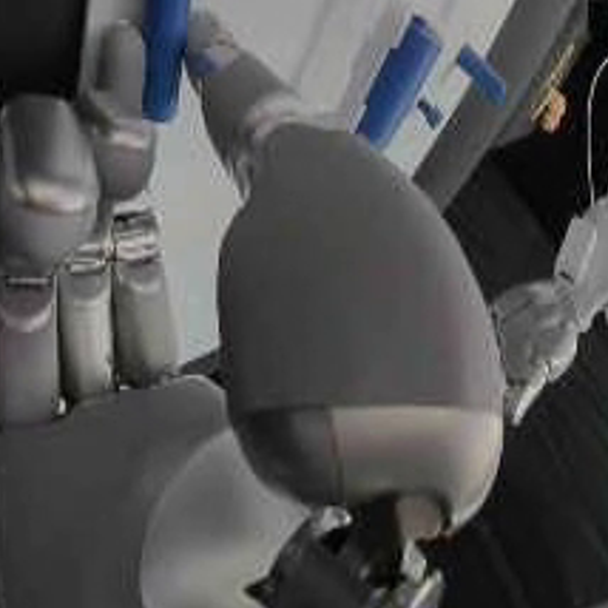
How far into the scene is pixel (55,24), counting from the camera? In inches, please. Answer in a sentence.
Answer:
I'd estimate 3.2 inches.
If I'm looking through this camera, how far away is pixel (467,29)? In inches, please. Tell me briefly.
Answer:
10.4 inches or so.
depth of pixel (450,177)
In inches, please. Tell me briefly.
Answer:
Estimated at 24.6 inches.
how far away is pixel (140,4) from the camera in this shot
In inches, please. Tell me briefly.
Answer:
Looks like 3.6 inches.
